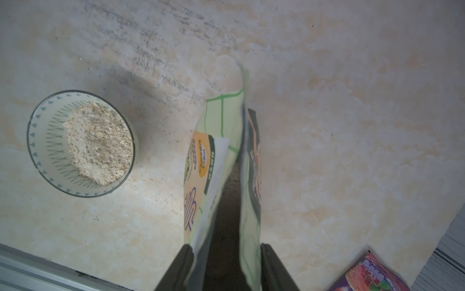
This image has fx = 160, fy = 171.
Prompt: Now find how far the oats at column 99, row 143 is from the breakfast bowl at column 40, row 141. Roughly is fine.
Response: It comes to 6 centimetres.

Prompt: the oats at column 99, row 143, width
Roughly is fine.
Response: Something like 8 centimetres.

